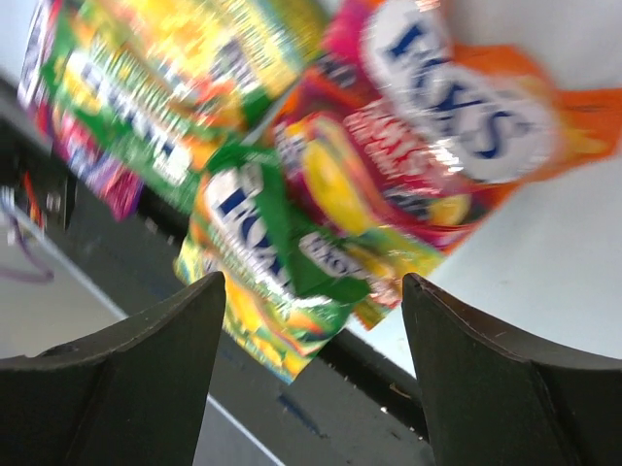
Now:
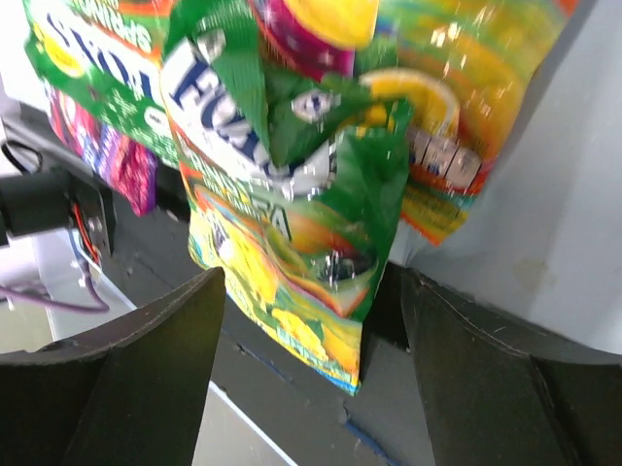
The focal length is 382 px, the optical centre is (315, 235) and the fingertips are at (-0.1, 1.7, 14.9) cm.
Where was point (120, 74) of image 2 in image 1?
[143, 134]
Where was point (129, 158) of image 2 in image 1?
[123, 179]
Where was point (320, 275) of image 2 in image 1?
[297, 338]
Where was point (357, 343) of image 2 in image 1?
[304, 365]
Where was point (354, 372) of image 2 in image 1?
[295, 375]
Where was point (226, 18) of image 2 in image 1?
[264, 165]
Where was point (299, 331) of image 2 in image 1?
[266, 350]
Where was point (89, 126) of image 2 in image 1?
[88, 144]
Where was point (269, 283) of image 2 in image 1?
[254, 322]
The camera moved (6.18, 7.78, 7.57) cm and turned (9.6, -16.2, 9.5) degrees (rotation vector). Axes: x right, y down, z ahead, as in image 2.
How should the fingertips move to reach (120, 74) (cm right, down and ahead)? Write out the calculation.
In image 1: (143, 134)
Lens distortion: small
With the camera's turn undone = (143, 134) rotated by (-9.6, 16.2, -9.5) degrees = (256, 224)
Shift in y = 224 - 74 = 150 px
Pixels from centre = 224 - 235 = -11 px
Depth = (focal length * move down - pixels from centre * move ahead) / shift = (382 * 7.78 - (-11) * 7.57) / 150 = (2971.96 - (-83.27)) / 150 = 3055.23 / 150 = 20.4 cm
Right of the camera ~ -10.6 cm
Down from the camera ~ -8.7 cm
From the fingertips = (right, down, depth) - fingertips = (-10.6, -8.7, 20.4) - (-0.1, 1.7, 14.9) = (-10.5, -10.4, 5.5) cm
Would the fingertips close on that exact spot? no
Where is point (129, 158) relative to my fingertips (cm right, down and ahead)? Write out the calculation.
In image 1: (123, 179)
Lens distortion: small
With the camera's turn undone = (123, 179) rotated by (-9.6, 16.2, -9.5) degrees = (244, 267)
Shift in x = 244 - 129 = 115 px
Pixels from centre = 244 - 315 = -71 px
Depth = (focal length * move right - pixels from centre * move ahead) / shift = (382 * 6.18 - (-71) * 7.57) / 115 = (2360.76 - (-537.47)) / 115 = 2898.23 / 115 = 25.2 cm
Right of the camera = (x - centre x) * depth / focal length = (129 - 315) * 25.2 / 382 = -12.3 cm
Down from the camera = (y - centre y) * depth / focal length = (158 - 235) * 25.2 / 382 = -5.1 cm
From the fingertips = (right, down, depth) - fingertips = (-12.3, -5.1, 25.2) - (-0.1, 1.7, 14.9) = (-12.2, -6.8, 10.3) cm
Would the fingertips close on that exact spot? no
